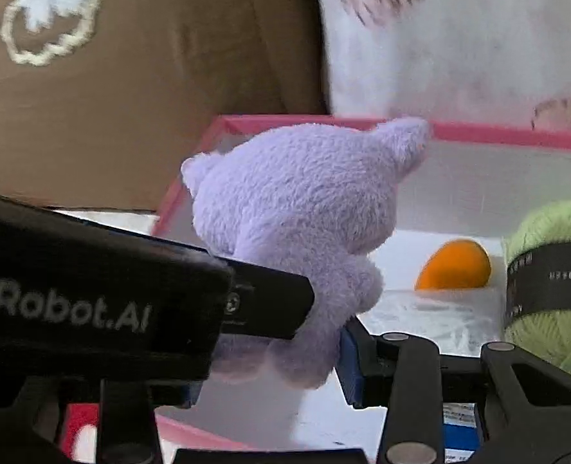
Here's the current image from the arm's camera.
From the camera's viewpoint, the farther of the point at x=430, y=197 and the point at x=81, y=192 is the point at x=81, y=192.
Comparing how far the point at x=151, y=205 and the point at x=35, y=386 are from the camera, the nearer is the point at x=35, y=386.
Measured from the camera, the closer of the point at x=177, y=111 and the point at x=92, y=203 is the point at x=177, y=111.
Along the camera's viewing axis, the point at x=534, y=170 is 26.8 cm out.
